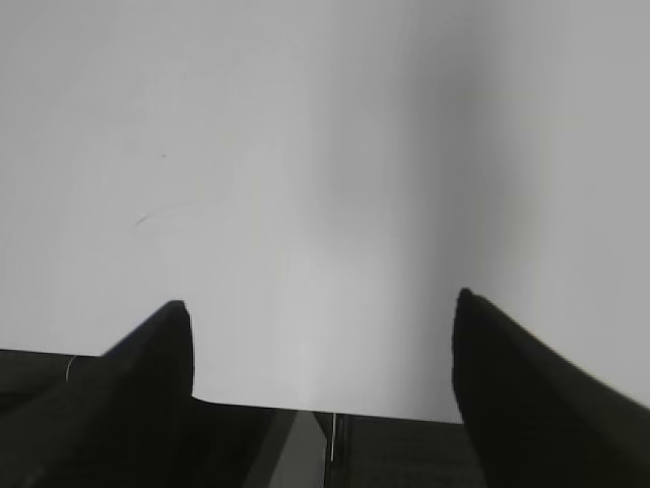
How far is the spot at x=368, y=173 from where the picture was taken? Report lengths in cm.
About 32.3 cm.
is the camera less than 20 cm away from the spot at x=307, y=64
Nope.
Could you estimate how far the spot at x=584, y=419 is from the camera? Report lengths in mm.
About 71 mm.
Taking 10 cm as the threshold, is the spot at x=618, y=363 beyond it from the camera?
Yep.
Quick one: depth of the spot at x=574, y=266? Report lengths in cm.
About 31.2 cm.
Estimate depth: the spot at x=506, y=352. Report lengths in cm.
About 9.3 cm.
